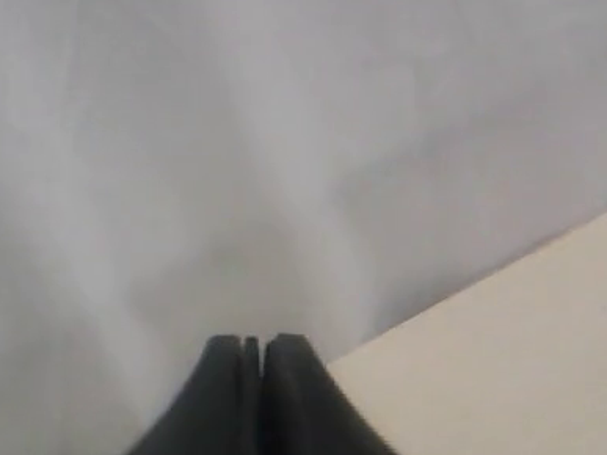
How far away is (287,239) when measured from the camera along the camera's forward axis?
544mm

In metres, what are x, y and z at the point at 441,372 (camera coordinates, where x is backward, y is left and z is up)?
(-0.552, -0.097, -0.102)

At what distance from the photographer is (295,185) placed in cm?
53.2

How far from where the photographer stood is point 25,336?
47.7 cm

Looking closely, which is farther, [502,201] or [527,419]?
[502,201]

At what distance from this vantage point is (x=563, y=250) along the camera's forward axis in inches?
25.08

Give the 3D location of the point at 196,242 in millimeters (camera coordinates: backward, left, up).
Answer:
(-510, 71, -10)

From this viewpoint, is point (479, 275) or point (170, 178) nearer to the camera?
point (170, 178)

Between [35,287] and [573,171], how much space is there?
43.7 cm

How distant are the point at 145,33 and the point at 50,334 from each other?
0.197m

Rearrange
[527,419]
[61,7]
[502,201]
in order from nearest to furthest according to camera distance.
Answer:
[61,7] → [527,419] → [502,201]

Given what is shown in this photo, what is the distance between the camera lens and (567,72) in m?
0.612

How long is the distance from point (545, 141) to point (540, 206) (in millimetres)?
55

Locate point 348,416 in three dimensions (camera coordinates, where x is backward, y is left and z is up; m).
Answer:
(-0.093, -0.005, -0.023)

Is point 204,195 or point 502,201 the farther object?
point 502,201

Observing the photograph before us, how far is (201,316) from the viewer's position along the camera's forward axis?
53.2 centimetres

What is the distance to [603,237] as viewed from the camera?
0.637m

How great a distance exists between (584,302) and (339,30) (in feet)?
0.879

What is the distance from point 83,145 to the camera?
45.2 cm

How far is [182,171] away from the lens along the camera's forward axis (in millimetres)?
488

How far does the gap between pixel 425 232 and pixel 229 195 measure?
173 millimetres

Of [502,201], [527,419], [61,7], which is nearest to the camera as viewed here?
[61,7]

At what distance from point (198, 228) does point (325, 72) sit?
0.133 metres
